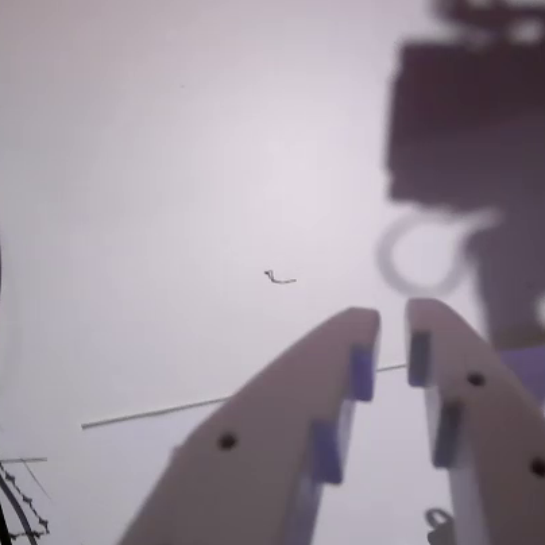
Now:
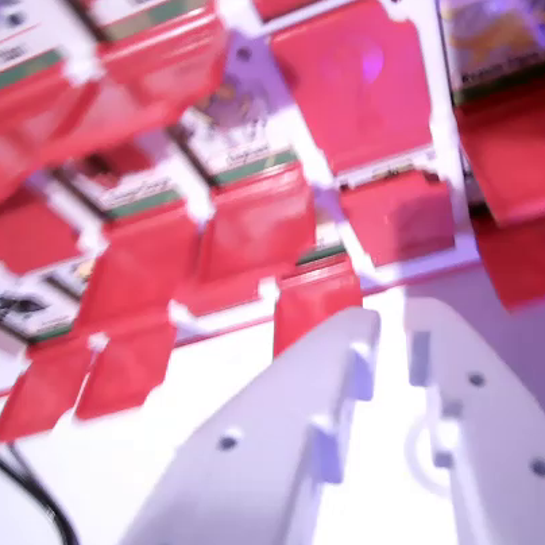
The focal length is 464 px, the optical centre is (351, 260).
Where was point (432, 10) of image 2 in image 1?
out of view
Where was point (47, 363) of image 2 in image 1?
out of view
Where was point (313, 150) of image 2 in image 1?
out of view
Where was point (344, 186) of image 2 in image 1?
out of view
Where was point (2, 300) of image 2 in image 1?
out of view
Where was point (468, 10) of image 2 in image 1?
out of view
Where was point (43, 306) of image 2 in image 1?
out of view
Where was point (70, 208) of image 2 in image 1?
out of view
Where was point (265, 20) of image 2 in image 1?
out of view
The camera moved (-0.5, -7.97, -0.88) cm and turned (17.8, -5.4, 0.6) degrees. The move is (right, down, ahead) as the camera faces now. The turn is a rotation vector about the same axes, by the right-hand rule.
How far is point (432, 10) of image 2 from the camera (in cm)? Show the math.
Match in image 1: out of view, so can't triangulate
Depth by eye ≈ 8.9 cm
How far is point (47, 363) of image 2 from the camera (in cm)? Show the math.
Match in image 1: out of view, so can't triangulate
Depth by eye ≈ 16.2 cm
